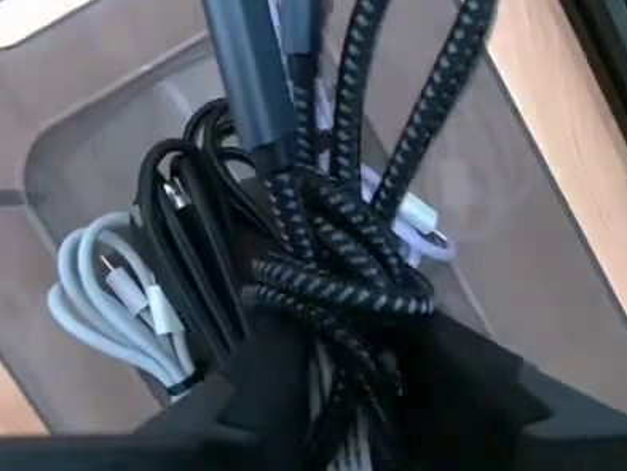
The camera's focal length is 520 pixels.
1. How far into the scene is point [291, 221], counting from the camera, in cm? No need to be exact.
I'd say 9cm.
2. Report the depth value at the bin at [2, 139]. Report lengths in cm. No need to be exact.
Around 18cm.
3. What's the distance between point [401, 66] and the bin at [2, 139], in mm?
Straight line: 146mm.
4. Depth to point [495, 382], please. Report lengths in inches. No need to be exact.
About 3in from the camera.
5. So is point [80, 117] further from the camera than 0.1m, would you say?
yes
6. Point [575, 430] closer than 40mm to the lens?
no
